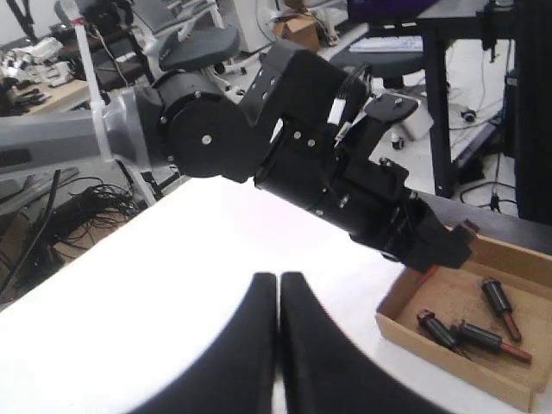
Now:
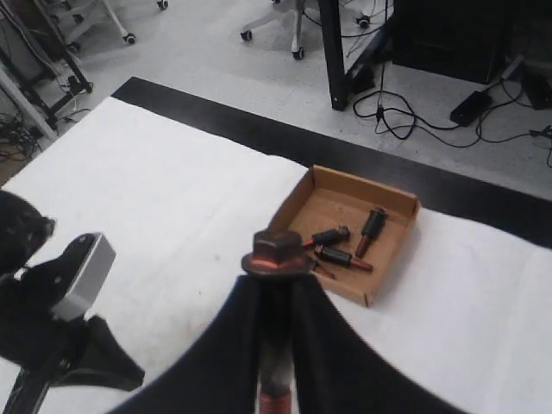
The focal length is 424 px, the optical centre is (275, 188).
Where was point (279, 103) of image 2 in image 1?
hidden
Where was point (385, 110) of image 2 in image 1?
[500, 201]
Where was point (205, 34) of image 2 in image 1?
hidden
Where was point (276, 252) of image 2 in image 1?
moved
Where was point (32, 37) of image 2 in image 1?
hidden
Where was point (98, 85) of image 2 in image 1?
hidden
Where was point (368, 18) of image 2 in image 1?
[474, 112]
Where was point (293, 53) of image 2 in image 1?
[393, 143]
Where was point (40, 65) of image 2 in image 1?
hidden
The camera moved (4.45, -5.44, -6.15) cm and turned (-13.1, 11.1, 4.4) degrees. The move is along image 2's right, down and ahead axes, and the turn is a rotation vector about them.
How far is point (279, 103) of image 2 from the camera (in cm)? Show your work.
Match in image 1: hidden, so can't triangulate
Depth by eye ≈ 188.8 cm
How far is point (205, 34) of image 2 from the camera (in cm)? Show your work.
Match in image 1: hidden, so can't triangulate
Depth by eye ≈ 238.8 cm
